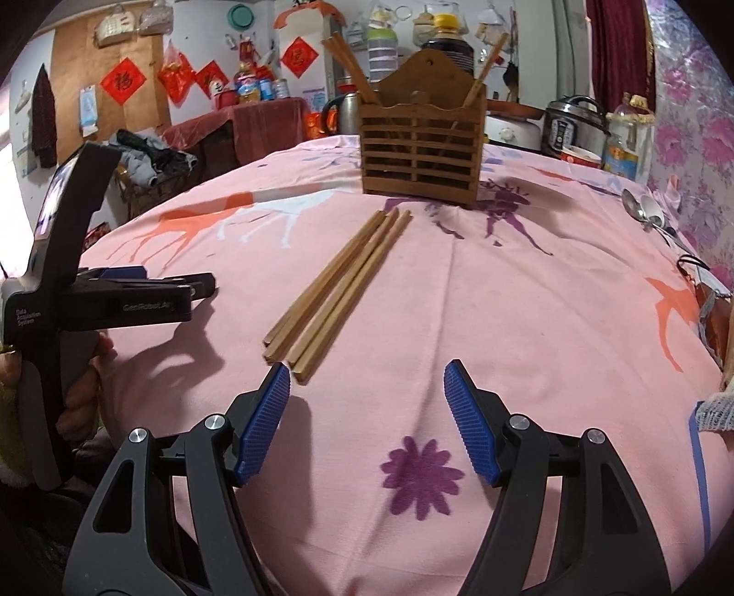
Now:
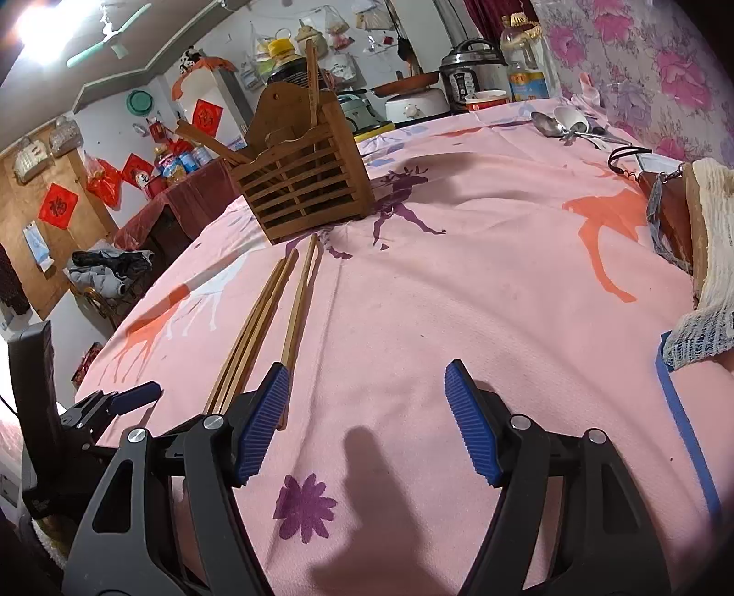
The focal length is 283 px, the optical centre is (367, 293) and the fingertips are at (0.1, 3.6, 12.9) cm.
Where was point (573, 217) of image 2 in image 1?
[653, 291]
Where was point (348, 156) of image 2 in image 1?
[480, 148]
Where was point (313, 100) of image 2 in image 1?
[478, 84]
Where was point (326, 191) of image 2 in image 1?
[443, 169]
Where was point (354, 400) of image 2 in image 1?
[480, 372]
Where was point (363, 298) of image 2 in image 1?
[482, 280]
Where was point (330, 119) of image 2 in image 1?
[482, 108]
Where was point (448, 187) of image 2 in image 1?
[550, 218]
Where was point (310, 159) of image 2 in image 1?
[444, 133]
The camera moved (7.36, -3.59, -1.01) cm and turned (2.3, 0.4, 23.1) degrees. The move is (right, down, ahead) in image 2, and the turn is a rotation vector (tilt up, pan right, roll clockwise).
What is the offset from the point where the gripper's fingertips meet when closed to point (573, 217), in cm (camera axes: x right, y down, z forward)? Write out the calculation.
In image 1: (653, 291)
Lens distortion: too large to triangulate
Estimated depth ~ 16.3 cm
Right of the camera ~ 15.2 cm
Down from the camera ~ -5.6 cm
Offset = (right, down, depth) - fingertips = (15.2, -5.6, 16.3) - (0.1, 3.6, 12.9) = (15.1, -9.2, 3.4) cm
Would the fingertips close on that exact spot? no
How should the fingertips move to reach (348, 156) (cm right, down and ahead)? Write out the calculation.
In image 1: (480, 148)
Lens distortion: too large to triangulate
Estimated depth ~ 28.9 cm
Right of the camera ~ -2.1 cm
Down from the camera ~ -15.3 cm
Offset = (right, down, depth) - fingertips = (-2.1, -15.3, 28.9) - (0.1, 3.6, 12.9) = (-2.2, -18.9, 16.0) cm
Would the fingertips close on that exact spot? no
